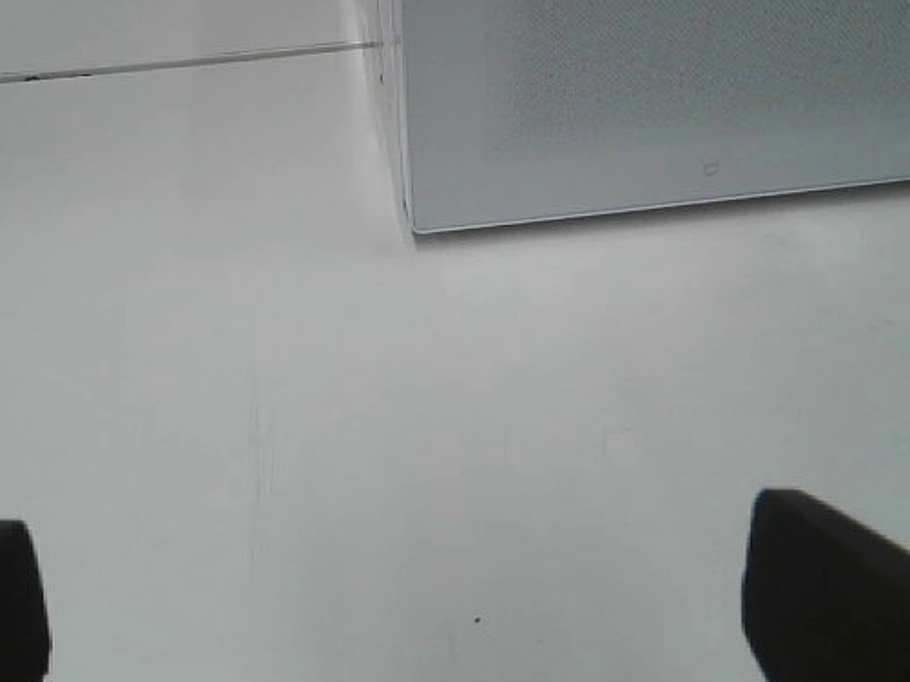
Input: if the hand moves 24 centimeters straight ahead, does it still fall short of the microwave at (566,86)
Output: Yes
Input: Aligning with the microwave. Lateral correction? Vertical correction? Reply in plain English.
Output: 9.1 centimeters right and 3.6 centimeters up to line up with the microwave.
